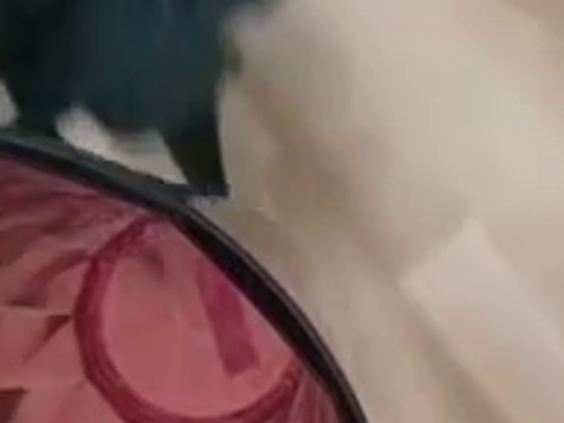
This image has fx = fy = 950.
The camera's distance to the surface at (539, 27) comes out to 42.1 cm.
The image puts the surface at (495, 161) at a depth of 41.2 cm.
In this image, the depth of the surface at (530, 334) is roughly 39.5 cm.
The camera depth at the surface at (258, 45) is 45.0 cm.
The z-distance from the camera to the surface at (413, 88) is 42.8 cm.
